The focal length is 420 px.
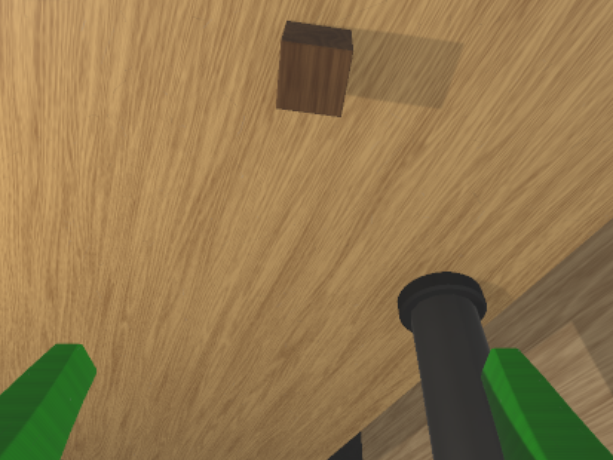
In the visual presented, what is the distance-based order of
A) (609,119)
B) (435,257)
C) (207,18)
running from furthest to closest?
1. (435,257)
2. (609,119)
3. (207,18)

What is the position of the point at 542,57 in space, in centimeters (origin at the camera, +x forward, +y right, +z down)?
(28.1, 16.2, -11.8)

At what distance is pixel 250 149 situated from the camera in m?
0.341

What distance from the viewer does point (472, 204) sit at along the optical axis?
36.7cm

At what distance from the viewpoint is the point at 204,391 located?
0.612 meters

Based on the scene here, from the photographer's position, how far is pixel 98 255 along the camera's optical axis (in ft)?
1.424

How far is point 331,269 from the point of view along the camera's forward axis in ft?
1.414

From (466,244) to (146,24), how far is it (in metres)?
0.324

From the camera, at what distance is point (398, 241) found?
1.315 feet

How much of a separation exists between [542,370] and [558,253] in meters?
0.328

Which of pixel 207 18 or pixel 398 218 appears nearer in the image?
pixel 207 18

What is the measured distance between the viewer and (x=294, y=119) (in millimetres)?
322

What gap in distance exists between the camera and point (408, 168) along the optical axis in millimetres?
346

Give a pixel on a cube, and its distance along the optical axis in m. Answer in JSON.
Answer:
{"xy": [313, 69], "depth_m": 0.252}

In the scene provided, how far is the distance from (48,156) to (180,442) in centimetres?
57.2

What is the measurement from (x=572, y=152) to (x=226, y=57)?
0.276 m

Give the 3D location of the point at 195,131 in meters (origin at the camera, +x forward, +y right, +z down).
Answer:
(0.333, -0.088, -0.079)

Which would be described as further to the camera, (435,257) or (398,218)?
(435,257)
